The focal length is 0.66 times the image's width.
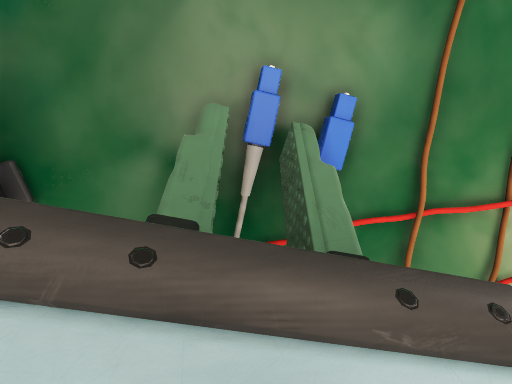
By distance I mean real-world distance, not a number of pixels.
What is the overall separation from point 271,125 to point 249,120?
10mm

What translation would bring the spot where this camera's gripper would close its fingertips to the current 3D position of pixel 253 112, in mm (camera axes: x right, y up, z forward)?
(-1, 11, 6)

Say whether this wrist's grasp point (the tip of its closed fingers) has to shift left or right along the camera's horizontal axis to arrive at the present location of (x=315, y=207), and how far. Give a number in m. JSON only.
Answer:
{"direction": "right", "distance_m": 0.018}

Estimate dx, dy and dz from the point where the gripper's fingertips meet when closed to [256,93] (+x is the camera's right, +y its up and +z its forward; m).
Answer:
(0.000, 0.019, 0.004)

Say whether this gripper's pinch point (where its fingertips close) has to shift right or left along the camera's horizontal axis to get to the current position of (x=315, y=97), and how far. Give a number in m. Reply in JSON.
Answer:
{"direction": "right", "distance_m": 0.029}

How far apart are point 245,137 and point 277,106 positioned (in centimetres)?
2.0

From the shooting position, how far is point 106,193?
0.538 ft

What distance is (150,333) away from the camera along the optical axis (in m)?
0.05

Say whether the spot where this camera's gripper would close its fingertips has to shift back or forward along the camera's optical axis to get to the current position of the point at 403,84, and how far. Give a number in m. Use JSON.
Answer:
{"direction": "forward", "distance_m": 0.021}

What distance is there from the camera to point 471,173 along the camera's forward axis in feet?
0.60

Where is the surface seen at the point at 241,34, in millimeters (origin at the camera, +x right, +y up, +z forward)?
(-7, 73, 159)

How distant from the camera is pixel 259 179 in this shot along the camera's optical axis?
172 millimetres

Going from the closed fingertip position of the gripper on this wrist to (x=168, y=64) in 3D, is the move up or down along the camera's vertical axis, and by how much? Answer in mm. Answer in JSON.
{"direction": "up", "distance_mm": 33}

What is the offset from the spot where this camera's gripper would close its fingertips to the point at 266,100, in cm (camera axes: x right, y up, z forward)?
(0.5, 1.6, 0.5)

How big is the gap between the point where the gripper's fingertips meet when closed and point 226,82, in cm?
3.2

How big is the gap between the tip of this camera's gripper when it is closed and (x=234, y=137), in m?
0.02

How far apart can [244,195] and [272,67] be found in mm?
60

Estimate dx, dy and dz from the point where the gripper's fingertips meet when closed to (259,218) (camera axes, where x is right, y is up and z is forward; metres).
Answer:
(0.002, -0.039, 0.024)

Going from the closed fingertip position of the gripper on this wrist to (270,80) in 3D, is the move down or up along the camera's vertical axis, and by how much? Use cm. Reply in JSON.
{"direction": "up", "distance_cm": 2.5}

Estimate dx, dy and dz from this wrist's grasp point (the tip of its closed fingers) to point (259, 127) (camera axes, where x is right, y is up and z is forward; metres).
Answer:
(0.002, 0.004, 0.007)
